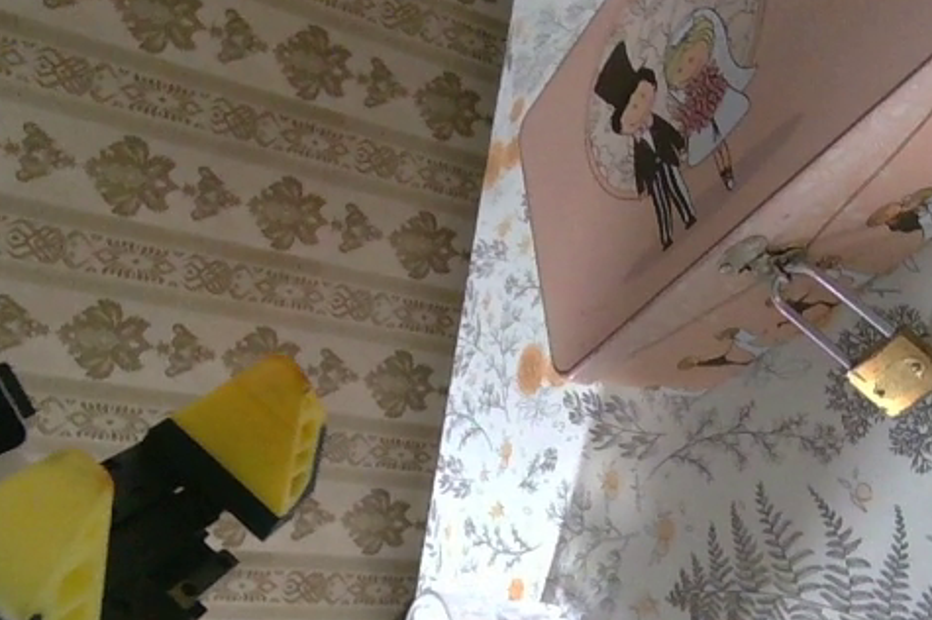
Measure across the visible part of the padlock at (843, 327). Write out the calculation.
Real span ≈ 7.2 cm
Endpoints: (776, 275), (927, 394)
Span in pixels = √((927 − 776)² + (394 − 275)²) = 192 px
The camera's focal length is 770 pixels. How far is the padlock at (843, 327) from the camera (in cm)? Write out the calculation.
Depth = focal length × real span ÷ span in pixels = 770 × 7.2 ÷ 192 = 28.9 cm
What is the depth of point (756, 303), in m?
0.329
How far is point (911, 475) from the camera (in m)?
0.299
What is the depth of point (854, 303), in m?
0.290
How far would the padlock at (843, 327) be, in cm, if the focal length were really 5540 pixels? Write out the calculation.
Depth = focal length × real span ÷ span in pixels = 5540 × 7.2 ÷ 192 = 207.8 cm
